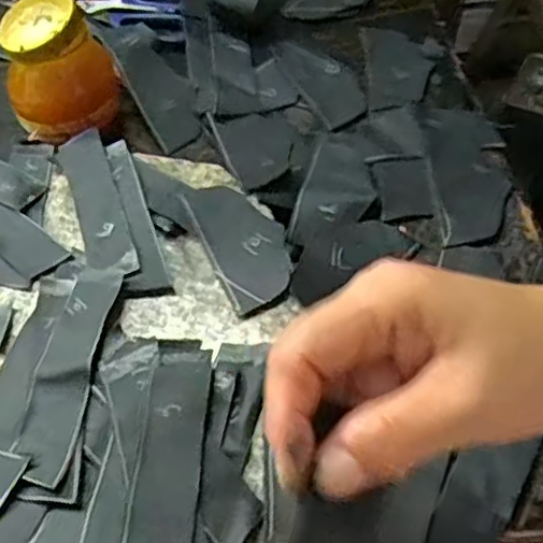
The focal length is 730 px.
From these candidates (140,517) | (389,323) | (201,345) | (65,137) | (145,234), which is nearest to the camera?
(389,323)

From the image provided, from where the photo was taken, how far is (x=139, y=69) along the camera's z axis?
50.8 cm

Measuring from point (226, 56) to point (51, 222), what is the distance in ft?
0.658

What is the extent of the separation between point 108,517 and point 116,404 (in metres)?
0.051

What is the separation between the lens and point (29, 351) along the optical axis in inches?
14.65

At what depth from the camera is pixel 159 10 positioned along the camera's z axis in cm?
58.7

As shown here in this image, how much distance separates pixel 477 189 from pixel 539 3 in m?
1.119

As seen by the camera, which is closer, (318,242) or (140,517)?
(140,517)

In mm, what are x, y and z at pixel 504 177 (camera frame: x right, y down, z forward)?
(141, -58, 460)

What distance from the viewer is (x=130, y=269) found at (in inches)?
15.89

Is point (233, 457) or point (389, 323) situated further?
point (233, 457)

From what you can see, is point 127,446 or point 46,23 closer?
point 127,446

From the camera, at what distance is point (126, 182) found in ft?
1.438

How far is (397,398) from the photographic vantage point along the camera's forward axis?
0.234 meters

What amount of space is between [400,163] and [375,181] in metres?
0.023

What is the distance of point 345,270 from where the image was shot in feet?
1.367

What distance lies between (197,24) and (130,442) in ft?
1.164

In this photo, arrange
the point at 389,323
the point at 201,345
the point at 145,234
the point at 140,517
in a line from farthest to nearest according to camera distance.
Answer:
the point at 145,234
the point at 201,345
the point at 140,517
the point at 389,323

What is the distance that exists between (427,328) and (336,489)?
0.057m

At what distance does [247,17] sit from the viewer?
553 millimetres

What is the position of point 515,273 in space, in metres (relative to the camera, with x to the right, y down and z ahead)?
(0.133, 0.000, 0.423)

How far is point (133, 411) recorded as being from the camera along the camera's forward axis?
1.126 ft

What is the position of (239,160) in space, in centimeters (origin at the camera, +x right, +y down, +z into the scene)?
(-2.1, -7.3, 47.8)
